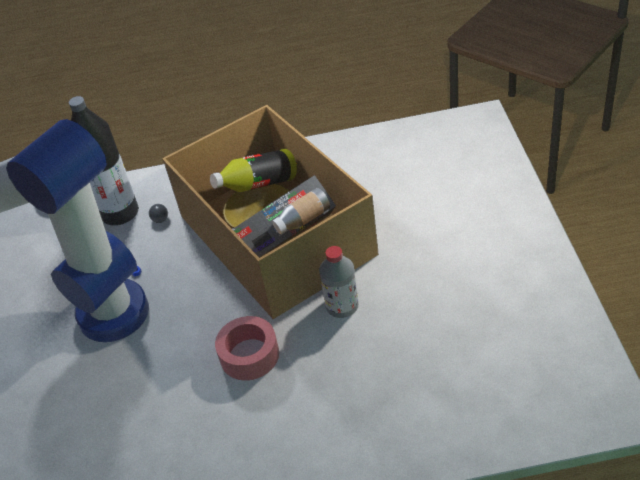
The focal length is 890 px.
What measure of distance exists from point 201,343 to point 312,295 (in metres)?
0.237

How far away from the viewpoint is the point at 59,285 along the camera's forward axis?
1676 millimetres

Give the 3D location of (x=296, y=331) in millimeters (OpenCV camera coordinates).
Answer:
(-45, 175, 1700)

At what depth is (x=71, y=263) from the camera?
1.615 meters

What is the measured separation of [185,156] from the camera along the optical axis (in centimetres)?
186.6

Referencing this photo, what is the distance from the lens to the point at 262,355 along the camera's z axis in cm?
160.9

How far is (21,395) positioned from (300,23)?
254.2cm

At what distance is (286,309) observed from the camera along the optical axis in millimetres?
1734

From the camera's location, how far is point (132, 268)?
169.7cm

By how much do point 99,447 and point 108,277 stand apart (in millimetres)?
308

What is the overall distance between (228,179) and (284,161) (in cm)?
13.4

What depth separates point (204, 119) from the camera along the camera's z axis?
3.452 meters

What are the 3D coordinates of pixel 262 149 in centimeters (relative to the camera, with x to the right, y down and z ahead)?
(-12.9, -20.3, 198.5)

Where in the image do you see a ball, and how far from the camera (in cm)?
[158, 213], 192.4 cm

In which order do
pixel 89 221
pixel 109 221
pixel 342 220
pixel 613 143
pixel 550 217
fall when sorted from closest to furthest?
pixel 89 221, pixel 342 220, pixel 550 217, pixel 109 221, pixel 613 143

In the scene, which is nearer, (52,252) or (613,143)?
(52,252)

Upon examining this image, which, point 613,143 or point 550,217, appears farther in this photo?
point 613,143

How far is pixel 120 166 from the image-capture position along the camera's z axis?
6.191ft
